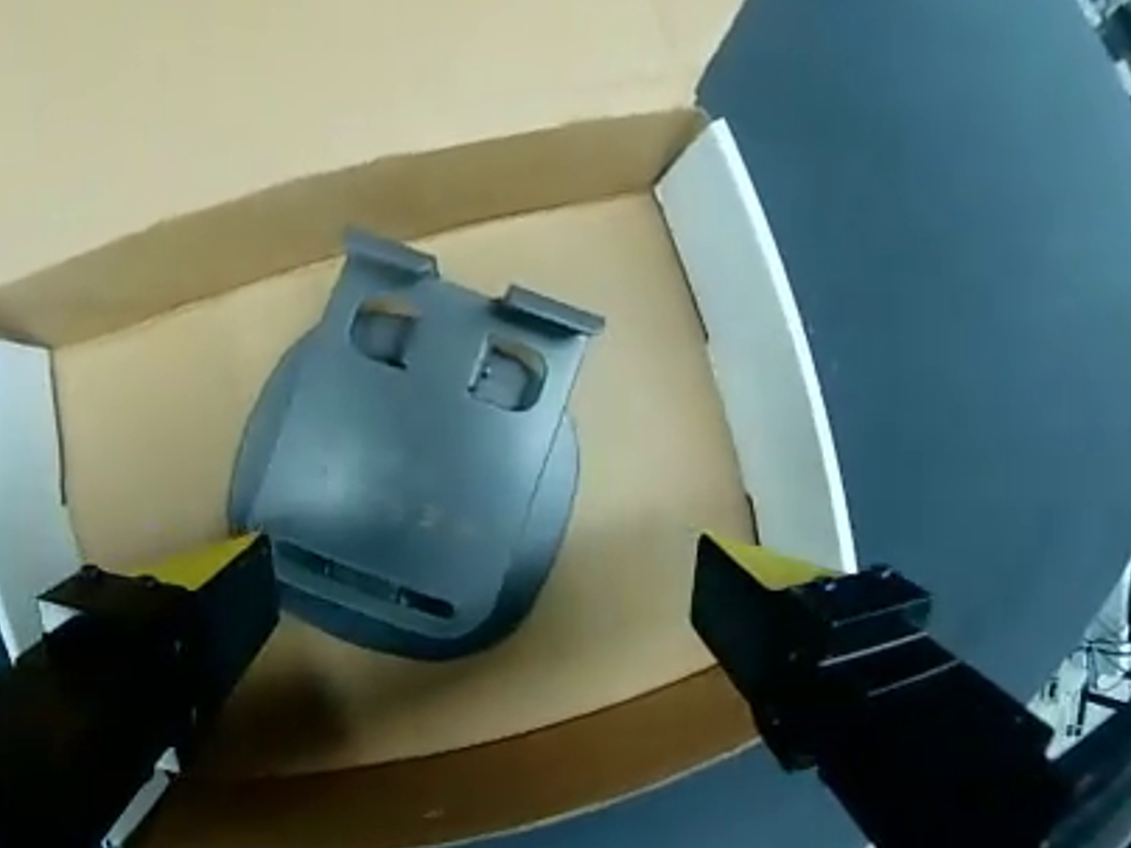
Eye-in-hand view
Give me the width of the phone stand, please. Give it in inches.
Around 3.4 in across.
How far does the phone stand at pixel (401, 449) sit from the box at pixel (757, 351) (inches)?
I'd say 3.6 in.
